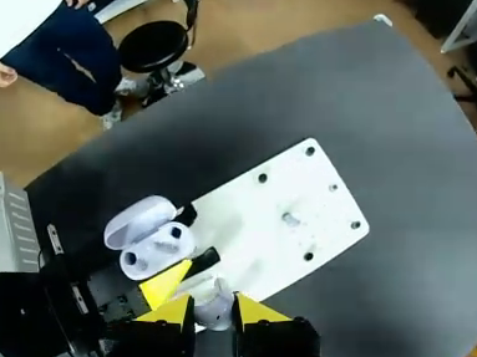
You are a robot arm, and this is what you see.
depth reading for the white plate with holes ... 34.1 centimetres
